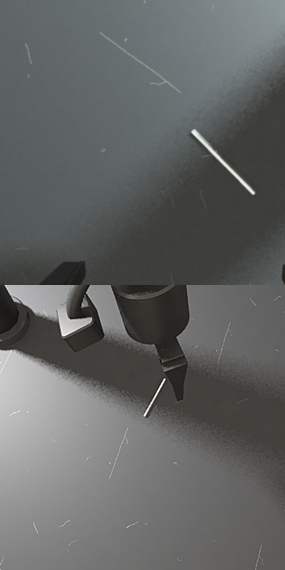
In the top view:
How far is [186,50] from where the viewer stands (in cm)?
18.3

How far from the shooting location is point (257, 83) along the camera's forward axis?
0.559 feet

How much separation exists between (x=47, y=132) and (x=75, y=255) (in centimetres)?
13.3

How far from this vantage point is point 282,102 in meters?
0.167

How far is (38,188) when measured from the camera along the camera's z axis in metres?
0.273

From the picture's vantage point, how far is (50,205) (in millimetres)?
273

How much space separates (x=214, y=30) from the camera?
172 mm

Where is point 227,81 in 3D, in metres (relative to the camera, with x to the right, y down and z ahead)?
(0.062, -0.044, 0.178)

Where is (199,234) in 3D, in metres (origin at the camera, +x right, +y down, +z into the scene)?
(0.050, 0.080, 0.218)

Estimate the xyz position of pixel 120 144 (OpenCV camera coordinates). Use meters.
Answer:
(-0.018, 0.002, 0.224)

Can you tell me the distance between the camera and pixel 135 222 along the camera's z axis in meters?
0.240

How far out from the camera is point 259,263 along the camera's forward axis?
8.05 inches

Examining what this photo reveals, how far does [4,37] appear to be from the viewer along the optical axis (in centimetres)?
23.9

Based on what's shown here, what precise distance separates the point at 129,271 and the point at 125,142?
0.441 ft
